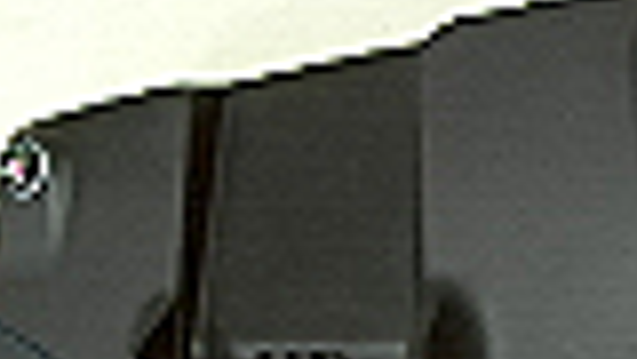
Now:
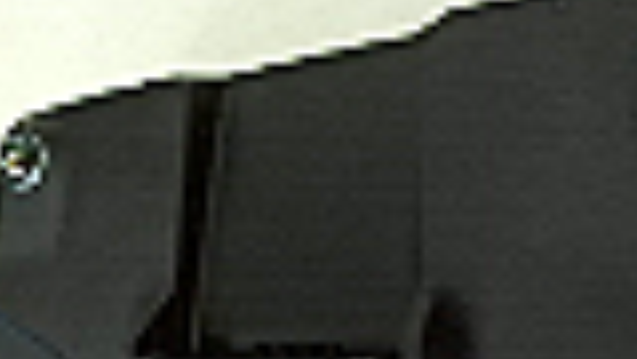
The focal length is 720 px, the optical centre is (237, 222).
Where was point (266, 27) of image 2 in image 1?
[269, 36]
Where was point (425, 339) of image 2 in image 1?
[428, 347]
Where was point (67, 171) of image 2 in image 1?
[68, 179]
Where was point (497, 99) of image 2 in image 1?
[500, 108]
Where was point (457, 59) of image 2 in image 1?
[460, 68]
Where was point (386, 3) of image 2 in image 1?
[388, 13]
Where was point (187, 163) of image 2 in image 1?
[189, 171]
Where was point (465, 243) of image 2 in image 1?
[469, 251]
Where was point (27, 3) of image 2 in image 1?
[30, 12]
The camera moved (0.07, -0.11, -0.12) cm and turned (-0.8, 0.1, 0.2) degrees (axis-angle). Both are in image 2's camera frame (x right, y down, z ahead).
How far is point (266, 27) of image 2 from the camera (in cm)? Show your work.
Same point in image 1: (269, 36)
Lens distortion: small
Without the rotation = (269, 36) rotated by (0.8, -0.1, -0.2) degrees = (267, 25)
Parallax in y = 25 - 27 = -2 px, too small to triangulate
Depth by eye ≈ 88.1 cm
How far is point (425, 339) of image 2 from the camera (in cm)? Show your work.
Same point in image 1: (428, 347)
Lens distortion: small
Without the rotation = (428, 347) rotated by (0.8, -0.1, -0.2) degrees = (427, 336)
Parallax in y = 336 - 339 = -3 px, too small to triangulate
Depth by eye ≈ 43.6 cm
